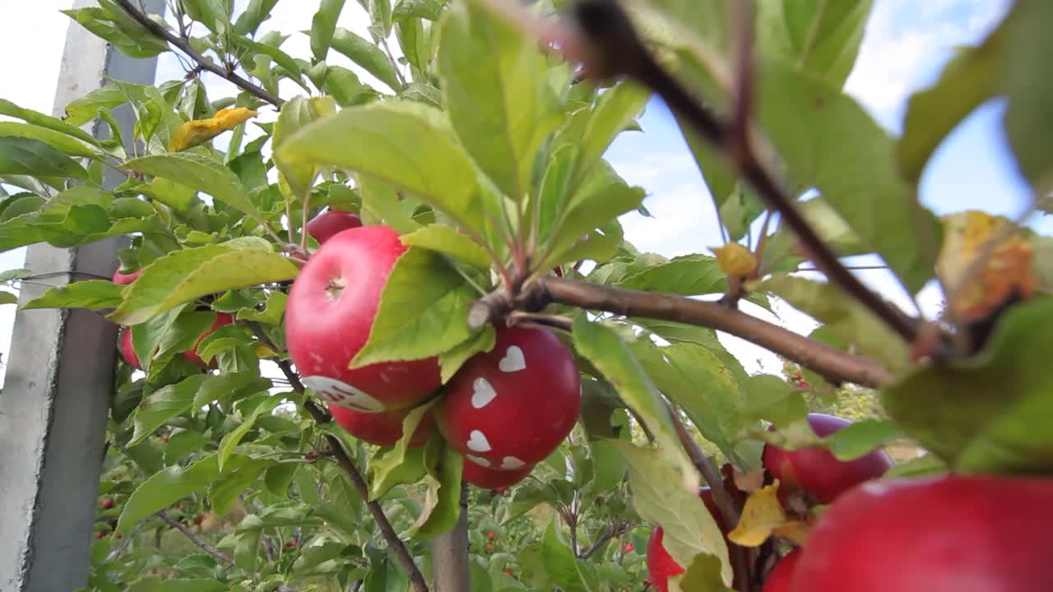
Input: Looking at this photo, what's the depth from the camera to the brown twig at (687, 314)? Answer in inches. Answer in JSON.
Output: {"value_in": 11.6}
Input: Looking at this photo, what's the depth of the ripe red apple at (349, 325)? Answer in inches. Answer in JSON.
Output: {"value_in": 13.1}
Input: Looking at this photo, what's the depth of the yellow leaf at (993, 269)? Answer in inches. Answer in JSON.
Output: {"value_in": 8.0}
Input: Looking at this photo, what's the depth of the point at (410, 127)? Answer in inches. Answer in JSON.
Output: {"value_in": 10.4}
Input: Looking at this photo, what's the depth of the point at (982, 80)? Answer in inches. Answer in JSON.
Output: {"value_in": 6.1}
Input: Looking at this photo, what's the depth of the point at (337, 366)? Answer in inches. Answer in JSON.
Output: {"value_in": 13.3}
